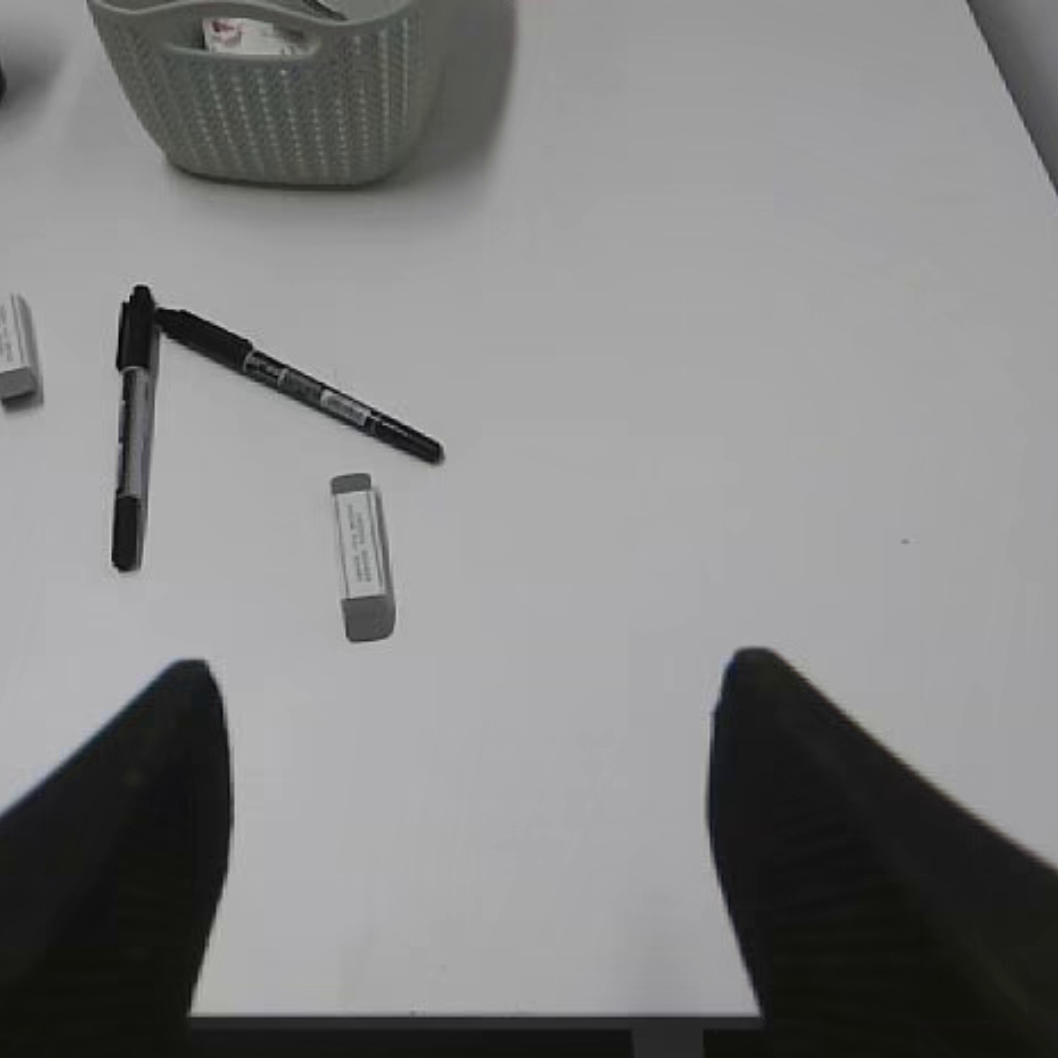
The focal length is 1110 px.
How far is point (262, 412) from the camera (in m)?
0.444
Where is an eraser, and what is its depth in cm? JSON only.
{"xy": [369, 604], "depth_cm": 38.2}
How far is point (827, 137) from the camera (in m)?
0.543
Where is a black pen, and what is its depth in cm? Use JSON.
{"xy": [187, 328], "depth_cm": 46.3}
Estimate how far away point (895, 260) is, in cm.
49.2
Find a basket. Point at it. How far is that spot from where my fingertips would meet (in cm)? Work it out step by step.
Where the fingertips would meet: pixel (475, 738), depth ≈ 12.1 cm
Basket: pixel (333, 114), depth ≈ 48.1 cm
Forward = object depth − fingertip depth = 48.1 − 12.1 = 36.0 cm
Right of the fingertips ≈ -6.5 cm
Down from the fingertips ≈ -19.3 cm
Distance = √(forward² + right² + down²) = √(36.0² + (-6.5)² + (-19.3)²) = 41.4 cm
